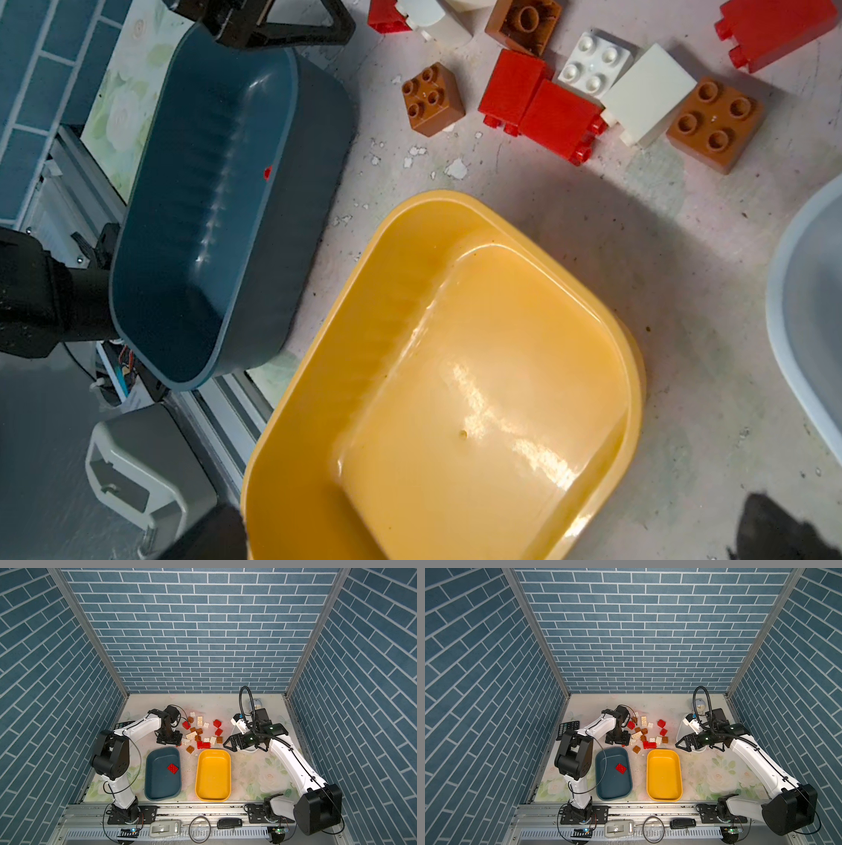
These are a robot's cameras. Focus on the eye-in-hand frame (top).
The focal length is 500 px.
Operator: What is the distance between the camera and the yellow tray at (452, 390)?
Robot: Close to 12.2 inches.
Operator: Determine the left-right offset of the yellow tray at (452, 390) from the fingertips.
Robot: Around 0.6 inches left.
